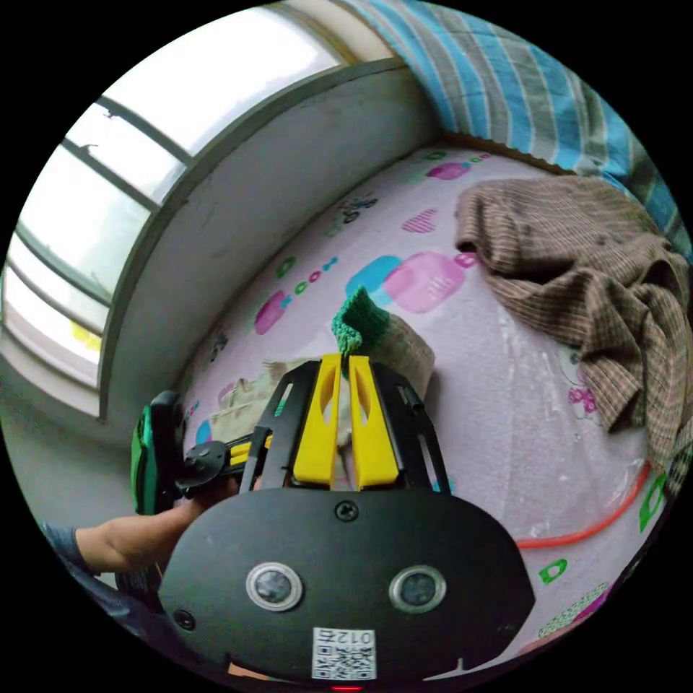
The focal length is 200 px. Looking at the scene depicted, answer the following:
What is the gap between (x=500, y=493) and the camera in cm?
14.7

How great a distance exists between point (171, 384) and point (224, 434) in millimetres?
699

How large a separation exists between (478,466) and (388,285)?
30.0cm

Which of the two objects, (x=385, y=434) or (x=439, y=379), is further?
(x=439, y=379)

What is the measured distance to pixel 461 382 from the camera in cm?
22.0

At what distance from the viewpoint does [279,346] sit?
1.405ft

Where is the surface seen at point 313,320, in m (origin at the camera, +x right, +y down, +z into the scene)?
(-0.065, -0.065, 0.399)

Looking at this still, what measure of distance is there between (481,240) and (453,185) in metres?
0.335

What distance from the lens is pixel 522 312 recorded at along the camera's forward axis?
0.182 meters

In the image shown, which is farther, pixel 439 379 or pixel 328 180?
pixel 328 180

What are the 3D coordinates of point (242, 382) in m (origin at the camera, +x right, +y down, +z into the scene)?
(-0.250, 0.071, 0.449)

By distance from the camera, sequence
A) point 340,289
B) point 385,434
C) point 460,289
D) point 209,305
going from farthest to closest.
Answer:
point 209,305 → point 340,289 → point 460,289 → point 385,434

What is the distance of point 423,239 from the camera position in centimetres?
33.6

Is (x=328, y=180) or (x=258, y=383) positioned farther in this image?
(x=328, y=180)

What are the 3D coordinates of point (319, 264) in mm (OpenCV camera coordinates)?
(-67, -222, 476)

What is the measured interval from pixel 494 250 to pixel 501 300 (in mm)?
62

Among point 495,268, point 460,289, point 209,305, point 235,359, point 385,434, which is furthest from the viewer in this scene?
point 209,305

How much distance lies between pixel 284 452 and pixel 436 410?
20.9 cm

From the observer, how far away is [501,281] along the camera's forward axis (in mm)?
197

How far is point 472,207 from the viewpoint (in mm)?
200

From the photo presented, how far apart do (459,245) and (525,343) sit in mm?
153

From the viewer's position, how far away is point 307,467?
60mm

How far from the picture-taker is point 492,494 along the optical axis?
15.1 centimetres
